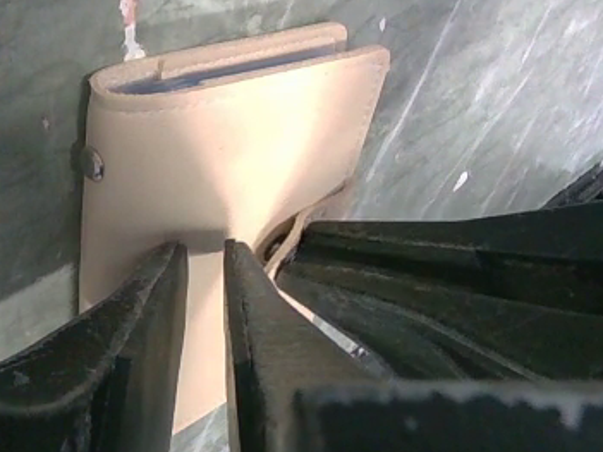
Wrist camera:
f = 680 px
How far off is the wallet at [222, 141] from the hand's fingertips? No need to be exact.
3 cm, roughly.
